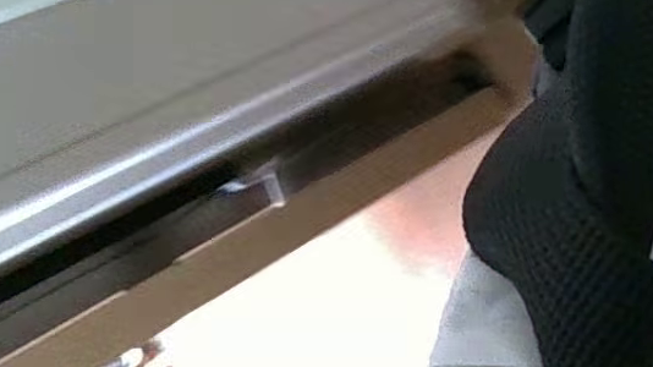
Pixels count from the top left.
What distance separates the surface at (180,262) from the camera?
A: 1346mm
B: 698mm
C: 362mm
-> B
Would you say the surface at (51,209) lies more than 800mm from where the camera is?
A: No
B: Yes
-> A
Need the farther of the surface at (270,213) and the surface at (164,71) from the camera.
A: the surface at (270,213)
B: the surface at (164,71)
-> A
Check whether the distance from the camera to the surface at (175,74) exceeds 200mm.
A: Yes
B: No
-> A
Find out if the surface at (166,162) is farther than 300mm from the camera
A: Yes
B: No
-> A
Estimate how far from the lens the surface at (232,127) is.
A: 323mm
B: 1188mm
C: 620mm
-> C
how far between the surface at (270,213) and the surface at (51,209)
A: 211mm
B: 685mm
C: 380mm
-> A
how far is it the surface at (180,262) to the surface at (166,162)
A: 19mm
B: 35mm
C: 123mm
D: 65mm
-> C
